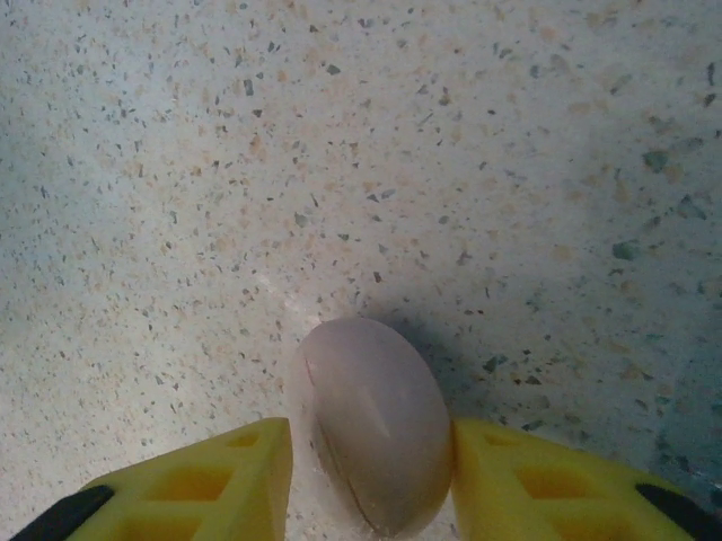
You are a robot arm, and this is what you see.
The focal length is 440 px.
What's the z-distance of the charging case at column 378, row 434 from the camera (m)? 0.079 m
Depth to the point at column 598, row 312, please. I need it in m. 0.089 m
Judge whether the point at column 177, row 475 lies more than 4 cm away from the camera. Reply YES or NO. YES
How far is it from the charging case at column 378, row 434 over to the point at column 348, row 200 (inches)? 2.3 in
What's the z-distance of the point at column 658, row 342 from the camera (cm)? 8.5 cm
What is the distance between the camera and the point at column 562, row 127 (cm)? 8.6 cm
